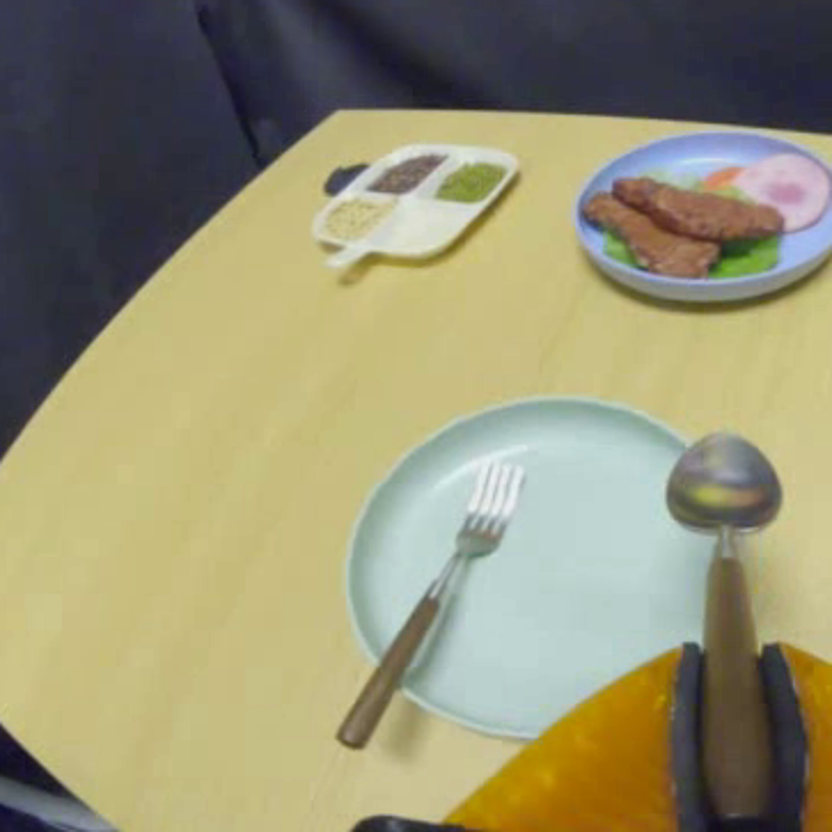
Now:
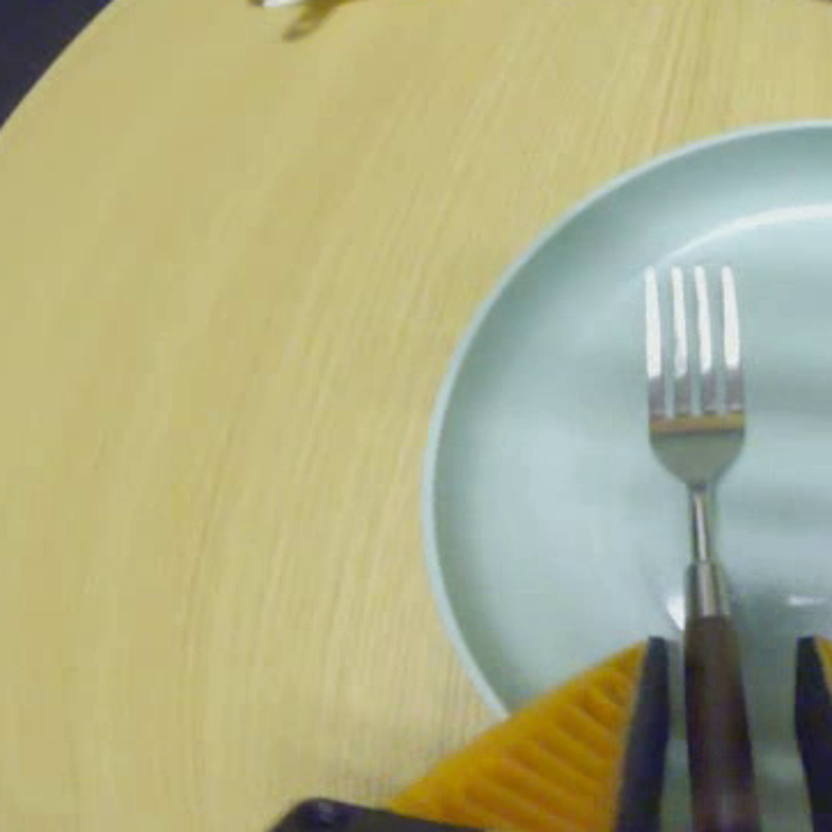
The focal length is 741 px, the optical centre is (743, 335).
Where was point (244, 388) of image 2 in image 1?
[281, 492]
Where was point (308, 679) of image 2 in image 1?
[274, 627]
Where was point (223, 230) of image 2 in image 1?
[284, 407]
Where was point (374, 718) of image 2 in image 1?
[297, 648]
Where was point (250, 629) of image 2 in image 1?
[254, 602]
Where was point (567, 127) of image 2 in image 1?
[465, 384]
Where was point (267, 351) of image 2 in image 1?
[296, 477]
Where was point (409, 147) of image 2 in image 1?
[386, 382]
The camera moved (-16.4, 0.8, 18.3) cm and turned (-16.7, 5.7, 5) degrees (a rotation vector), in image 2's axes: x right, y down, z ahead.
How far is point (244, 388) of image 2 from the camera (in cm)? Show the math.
In image 1: (281, 492)
Lens distortion: too large to triangulate
Depth by eye ≈ 19.4 cm
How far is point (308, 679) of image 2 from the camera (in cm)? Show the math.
In image 1: (274, 627)
Lens distortion: too large to triangulate
Depth by eye ≈ 15.2 cm
